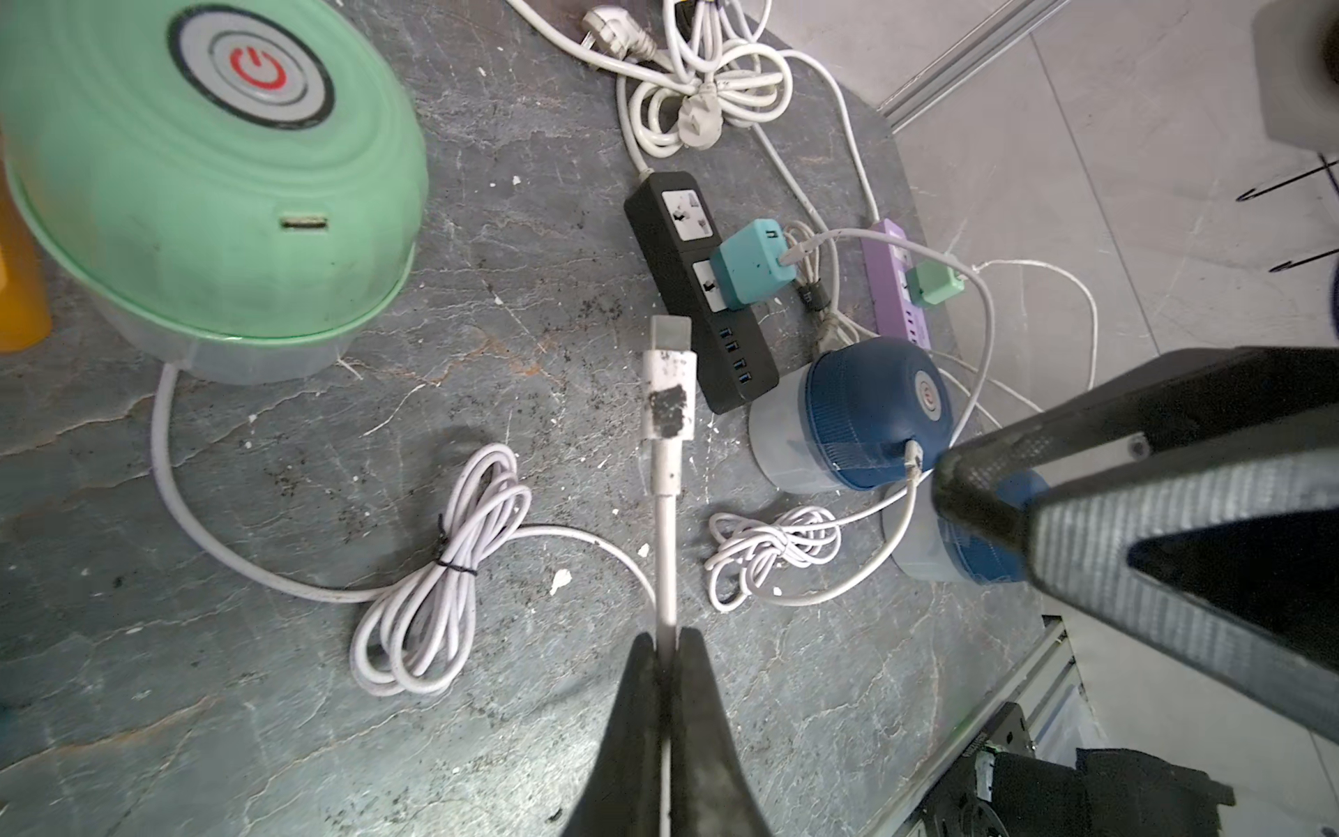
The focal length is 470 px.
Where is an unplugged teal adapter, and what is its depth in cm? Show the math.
Location: (750, 274)
Endpoints: (716, 278), (787, 247)
Apparent span = √((787 - 716)² + (278 - 247)²) = 77 px
Physical span ≈ 4.9 cm
Distance from the camera = focal length × physical span / apparent span = 470 × 4.9 / 77 = 29.9 cm
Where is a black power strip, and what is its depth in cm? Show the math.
Location: (667, 210)
Endpoints: (651, 173), (748, 401)
Apparent span = √((748 - 651)² + (401 - 173)²) = 248 px
Physical span ≈ 15.5 cm
Distance from the camera = focal length × physical span / apparent span = 470 × 15.5 / 248 = 29.4 cm
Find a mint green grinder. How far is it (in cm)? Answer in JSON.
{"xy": [216, 161], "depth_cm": 10.0}
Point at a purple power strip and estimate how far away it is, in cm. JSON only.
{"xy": [899, 318], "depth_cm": 50.0}
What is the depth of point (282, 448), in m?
0.18
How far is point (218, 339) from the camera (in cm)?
12.6
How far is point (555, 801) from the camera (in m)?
0.21
